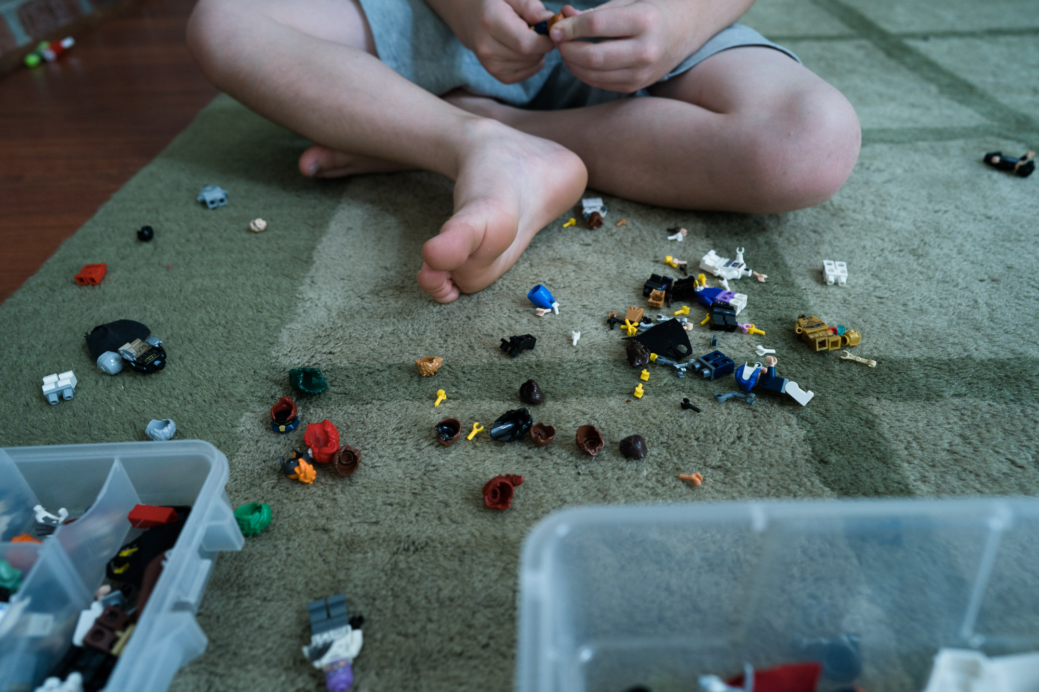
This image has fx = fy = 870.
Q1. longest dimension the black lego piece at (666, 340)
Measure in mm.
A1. Roughly 48 millimetres.

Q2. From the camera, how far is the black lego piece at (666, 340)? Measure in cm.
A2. Depth: 62.3 centimetres.

